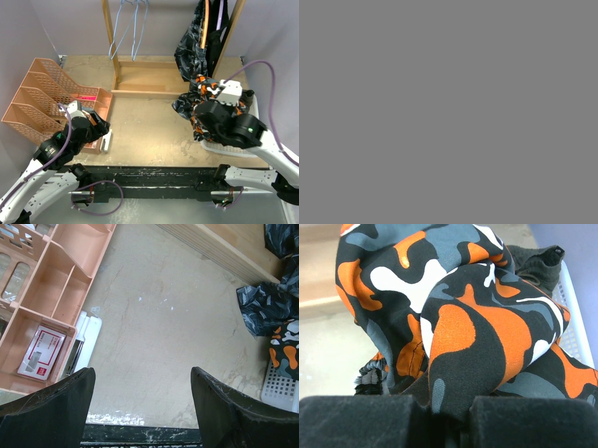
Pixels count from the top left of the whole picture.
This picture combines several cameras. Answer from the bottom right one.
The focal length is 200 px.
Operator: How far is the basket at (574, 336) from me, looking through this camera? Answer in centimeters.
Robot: 38.7 centimeters
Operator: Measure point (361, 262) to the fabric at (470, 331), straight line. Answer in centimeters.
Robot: 8.3 centimeters
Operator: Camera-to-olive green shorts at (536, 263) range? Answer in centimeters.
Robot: 38.4 centimeters
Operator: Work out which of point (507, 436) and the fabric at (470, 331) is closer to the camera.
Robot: point (507, 436)
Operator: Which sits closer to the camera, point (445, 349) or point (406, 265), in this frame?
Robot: point (445, 349)
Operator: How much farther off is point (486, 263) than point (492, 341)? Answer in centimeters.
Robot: 4.4 centimeters
